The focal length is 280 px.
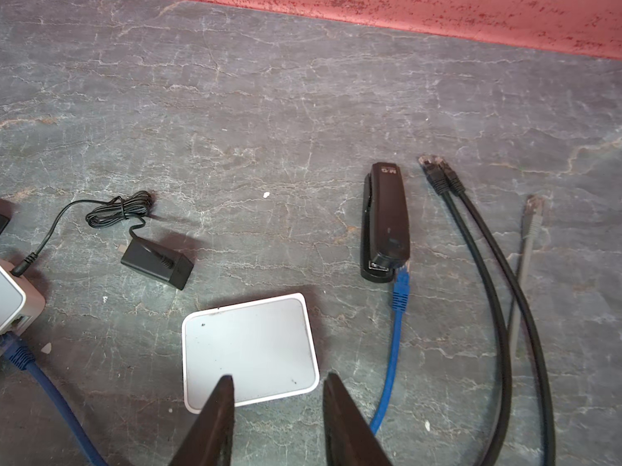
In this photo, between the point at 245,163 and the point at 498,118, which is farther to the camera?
the point at 498,118

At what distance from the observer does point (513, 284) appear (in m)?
0.269

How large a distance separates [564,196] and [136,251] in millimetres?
418

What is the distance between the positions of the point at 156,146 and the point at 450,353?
1.165 ft

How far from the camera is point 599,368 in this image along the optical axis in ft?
0.851

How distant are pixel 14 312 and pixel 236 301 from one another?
19.0 cm

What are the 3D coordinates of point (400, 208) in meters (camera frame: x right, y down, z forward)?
(0.073, -0.020, 0.250)

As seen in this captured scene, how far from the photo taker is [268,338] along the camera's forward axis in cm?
22.1

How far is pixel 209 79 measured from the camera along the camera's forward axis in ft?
1.146

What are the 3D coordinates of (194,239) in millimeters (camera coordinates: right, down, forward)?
(-118, 6, 269)

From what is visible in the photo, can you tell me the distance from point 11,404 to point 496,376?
1.313ft

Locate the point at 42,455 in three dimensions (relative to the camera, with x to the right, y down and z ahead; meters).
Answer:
(-0.211, 0.164, 0.193)

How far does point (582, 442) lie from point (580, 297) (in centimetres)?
10.8

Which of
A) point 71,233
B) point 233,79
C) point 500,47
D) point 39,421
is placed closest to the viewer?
point 39,421

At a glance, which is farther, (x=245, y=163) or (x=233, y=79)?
(x=233, y=79)

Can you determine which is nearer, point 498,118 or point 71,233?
point 71,233

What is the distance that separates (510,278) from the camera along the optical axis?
0.272 m

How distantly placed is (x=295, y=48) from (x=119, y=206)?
29.5 centimetres

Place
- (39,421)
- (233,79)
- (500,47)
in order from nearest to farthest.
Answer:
1. (39,421)
2. (233,79)
3. (500,47)

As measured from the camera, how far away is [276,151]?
12.40 inches

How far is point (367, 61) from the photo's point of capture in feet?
1.237

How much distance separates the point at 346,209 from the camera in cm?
29.5

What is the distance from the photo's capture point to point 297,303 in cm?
23.3
